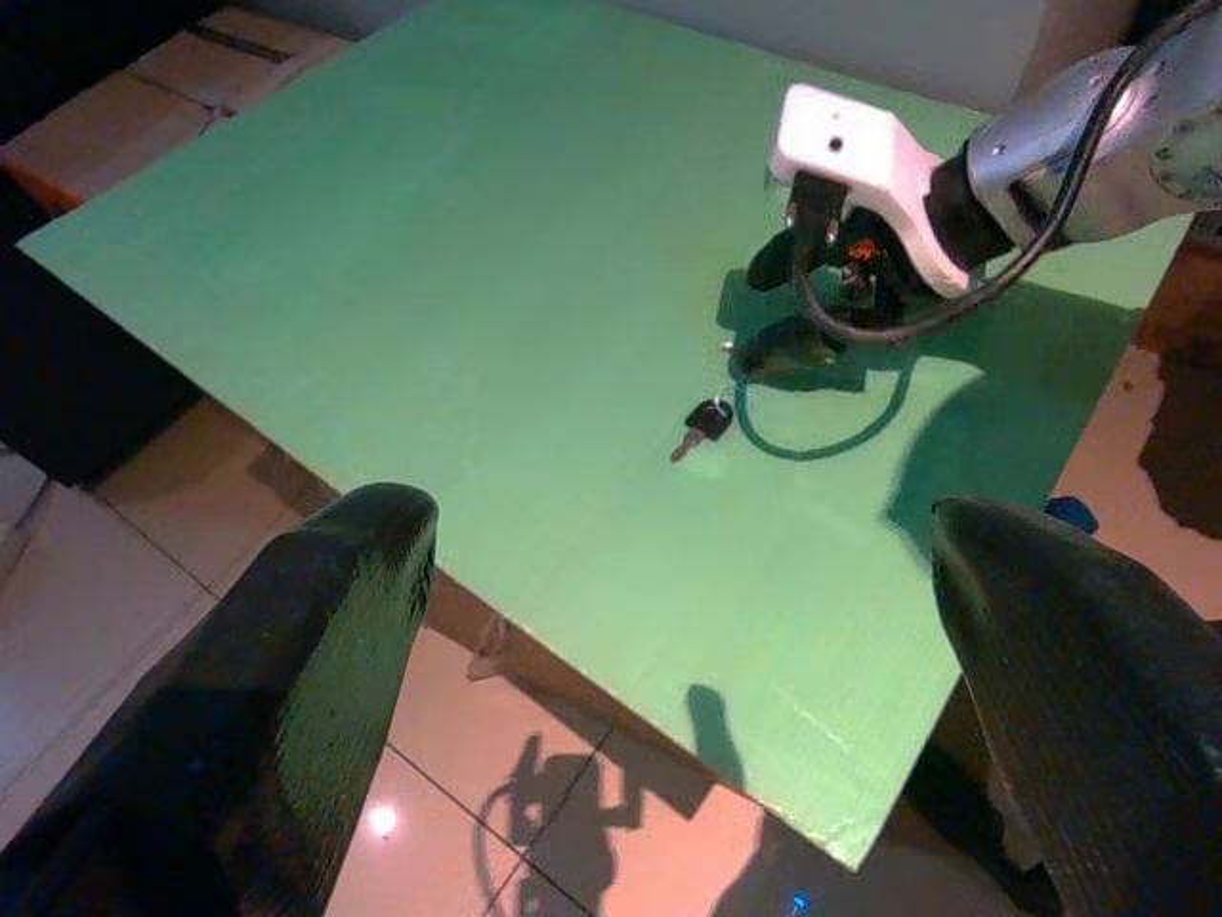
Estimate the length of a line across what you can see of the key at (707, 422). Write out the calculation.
Physical size ~ 4.3 cm
Edges: (670, 460), (728, 402)
Size in pixels = sqrt((728 - 670)**2 + (460 - 402)**2) = 82 px
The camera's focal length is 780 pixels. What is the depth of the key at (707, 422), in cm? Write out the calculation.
Distance = focal length * physical size / size in pixels = 780 * 4.3 / 82 = 40.9 cm
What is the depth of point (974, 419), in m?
0.39
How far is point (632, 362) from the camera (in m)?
0.42
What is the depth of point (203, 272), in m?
0.48
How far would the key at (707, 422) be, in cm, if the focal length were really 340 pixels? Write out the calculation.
Distance = focal length * physical size / size in pixels = 340 * 4.3 / 82 = 17.8 cm
